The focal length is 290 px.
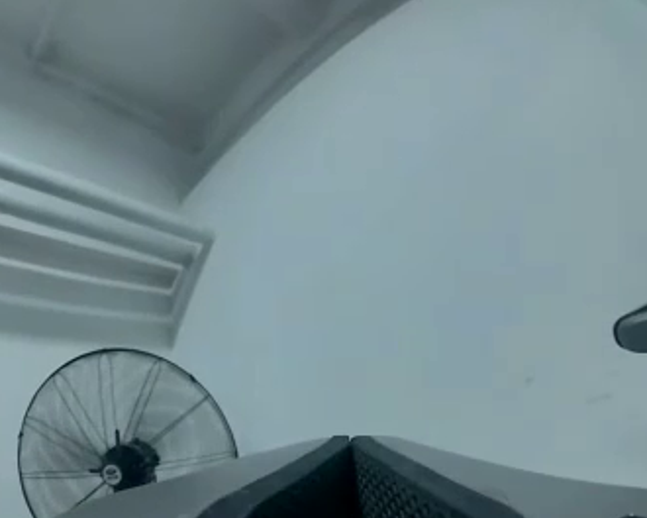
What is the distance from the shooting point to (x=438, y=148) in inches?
31.60

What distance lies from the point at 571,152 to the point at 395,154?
49.4 centimetres

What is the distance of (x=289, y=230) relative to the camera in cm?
110.3

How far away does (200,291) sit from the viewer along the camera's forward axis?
1418mm

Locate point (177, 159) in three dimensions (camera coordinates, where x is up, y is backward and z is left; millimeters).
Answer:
(711, -1971, 1026)

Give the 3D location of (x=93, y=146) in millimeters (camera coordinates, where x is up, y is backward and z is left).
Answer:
(680, -1469, 1332)

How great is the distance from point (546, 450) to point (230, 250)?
1.326m

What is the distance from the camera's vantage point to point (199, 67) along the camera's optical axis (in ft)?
5.875

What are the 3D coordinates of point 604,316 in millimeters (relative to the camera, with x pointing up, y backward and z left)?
(-102, -444, -565)

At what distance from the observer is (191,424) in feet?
2.889

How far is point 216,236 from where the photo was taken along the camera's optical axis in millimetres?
1452

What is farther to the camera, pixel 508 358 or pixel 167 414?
pixel 167 414

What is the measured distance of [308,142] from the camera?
118.3 centimetres

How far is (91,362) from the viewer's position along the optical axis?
0.783m

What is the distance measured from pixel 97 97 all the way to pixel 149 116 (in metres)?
0.394

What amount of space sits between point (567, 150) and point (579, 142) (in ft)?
0.124

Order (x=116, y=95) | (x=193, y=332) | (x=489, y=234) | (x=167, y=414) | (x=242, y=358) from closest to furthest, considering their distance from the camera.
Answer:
(x=489, y=234)
(x=167, y=414)
(x=242, y=358)
(x=193, y=332)
(x=116, y=95)

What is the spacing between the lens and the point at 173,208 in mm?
1757

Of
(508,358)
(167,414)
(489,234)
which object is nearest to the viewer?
(508,358)

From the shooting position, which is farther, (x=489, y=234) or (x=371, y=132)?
(x=371, y=132)

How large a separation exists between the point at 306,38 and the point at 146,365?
2009 mm

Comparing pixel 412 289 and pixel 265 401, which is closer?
pixel 412 289

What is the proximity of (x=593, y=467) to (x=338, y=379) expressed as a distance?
66.0 centimetres
